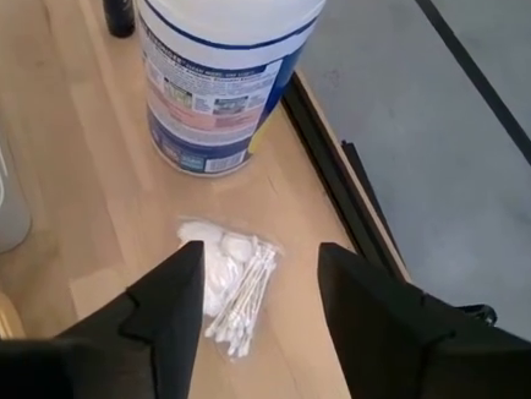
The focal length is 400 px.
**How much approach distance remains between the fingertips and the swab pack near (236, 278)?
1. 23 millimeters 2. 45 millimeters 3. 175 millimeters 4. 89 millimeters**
3

